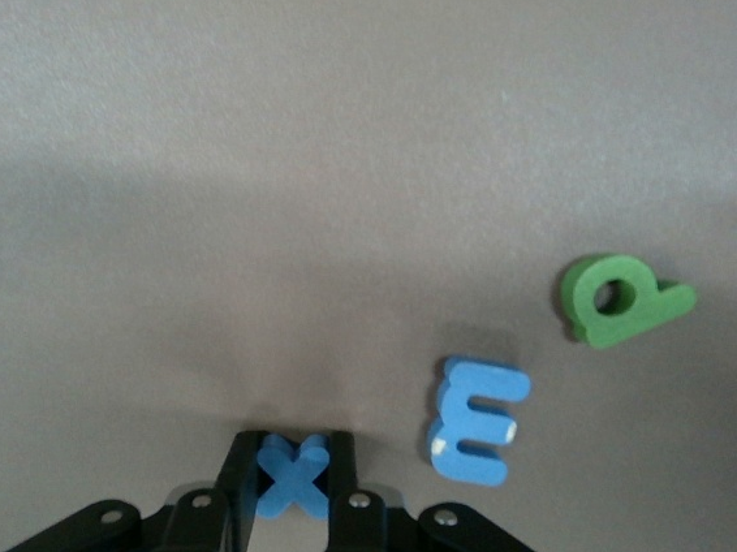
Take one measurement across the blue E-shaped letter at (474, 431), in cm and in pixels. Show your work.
Actual size ≈ 3.7 cm
Opposite edges: (463, 481), (490, 363)
Size in pixels = √((490 − 463)² + (481 − 363)²) = 121 px
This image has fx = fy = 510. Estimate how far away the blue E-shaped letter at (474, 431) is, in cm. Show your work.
Distance from the camera = focal length × actual size ÷ size in pixels = 510 × 3.7 ÷ 121 = 15.6 cm
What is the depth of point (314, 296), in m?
0.148
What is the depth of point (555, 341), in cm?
14.9
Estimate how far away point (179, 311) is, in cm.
14.9
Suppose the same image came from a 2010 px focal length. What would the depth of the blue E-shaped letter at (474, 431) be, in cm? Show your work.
Distance from the camera = focal length × actual size ÷ size in pixels = 2010 × 3.7 ÷ 121 = 61.5 cm
